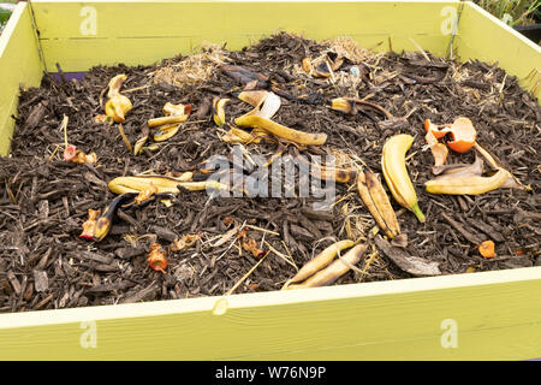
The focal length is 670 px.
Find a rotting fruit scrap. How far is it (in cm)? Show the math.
Position in the image: (399, 173)
Opposite edges: (391, 137), (421, 221)
Size in pixels = sqrt((421 - 391)**2 + (221 - 137)**2) = 89 px
Physical size ~ 13.3 cm
Distance from the camera = focal length * physical size / size in pixels = 670 * 13.3 / 89 = 100.1 cm
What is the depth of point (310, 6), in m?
1.33
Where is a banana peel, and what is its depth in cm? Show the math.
Position in the image: (161, 184)
Opposite edges: (108, 184), (227, 187)
Size in pixels = sqrt((227 - 108)**2 + (187 - 184)**2) = 119 px
Physical size ~ 17.6 cm
Distance from the camera = focal length * physical size / size in pixels = 670 * 17.6 / 119 = 99.1 cm
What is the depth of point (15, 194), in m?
0.98
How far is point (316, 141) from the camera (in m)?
1.04
